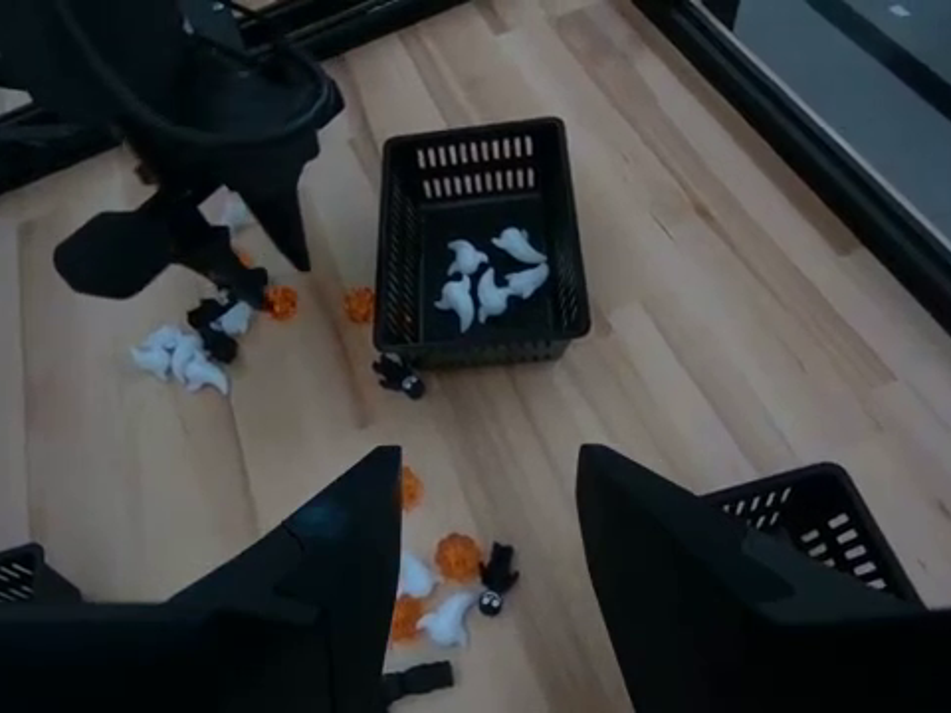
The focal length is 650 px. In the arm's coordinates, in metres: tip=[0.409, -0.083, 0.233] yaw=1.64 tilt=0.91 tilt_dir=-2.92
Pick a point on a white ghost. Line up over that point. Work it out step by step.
White ghost: pixel (444, 620)
Going straight down, the gripper lands at: (543, 645)
Offset right in the image ≈ -0.046 m
Offset up in the image ≈ 0.010 m
Image right, in the arm's axes = (cos(yaw), sin(yaw)) = (cos(1.64), sin(1.64)) = (-0.069, 0.998)
Image up, in the arm's axes = (-sin(yaw), cos(yaw)) = (-0.998, -0.069)
Move = offset right · image right + offset up · image up = -0.046 · (-0.069, 0.998) + 0.010 · (-0.998, -0.069) = (-0.007, -0.047) m
New position = tip + move = (0.409, -0.083) + (-0.007, -0.047) = (0.402, -0.130) m
Length of the move = √((-0.007)² + (-0.047)²) = 0.048 m
Lined up already (within 0.02 m)? 0.048 ≥ 0.02, so no
